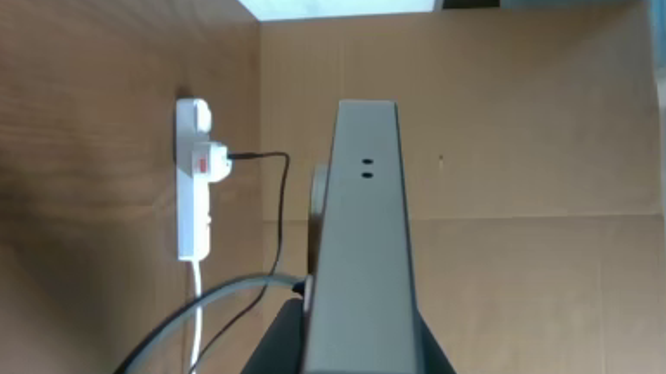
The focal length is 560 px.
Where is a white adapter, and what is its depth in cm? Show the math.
Position in the image: (201, 154)
Opposite edges: (201, 99), (205, 256)
Apparent size = √((205 - 201)² + (256 - 99)²) = 157 px
Physical size ≈ 20.9 cm
Distance = focal length × physical size / apparent size = 560 × 20.9 / 157 = 74.5 cm
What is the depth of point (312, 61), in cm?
115.2
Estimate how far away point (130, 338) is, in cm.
58.6
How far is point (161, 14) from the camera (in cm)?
69.4
